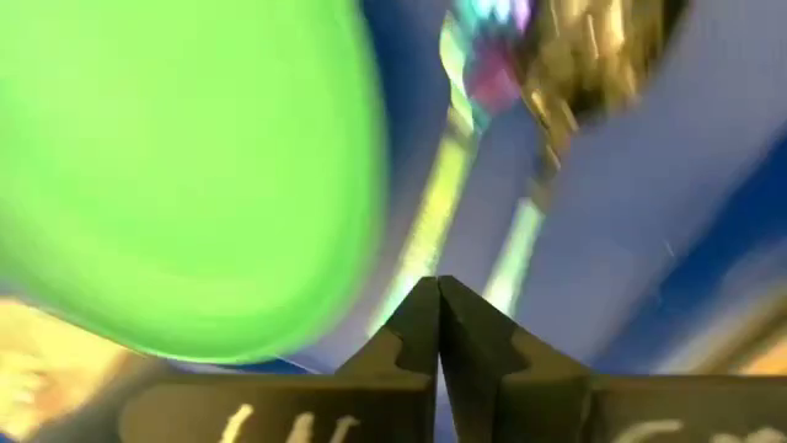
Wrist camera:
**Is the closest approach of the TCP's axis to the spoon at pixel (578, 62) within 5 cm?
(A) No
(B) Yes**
A

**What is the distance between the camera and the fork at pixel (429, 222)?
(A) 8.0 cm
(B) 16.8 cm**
B

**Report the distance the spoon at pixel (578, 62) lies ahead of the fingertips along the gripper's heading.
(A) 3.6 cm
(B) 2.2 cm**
A

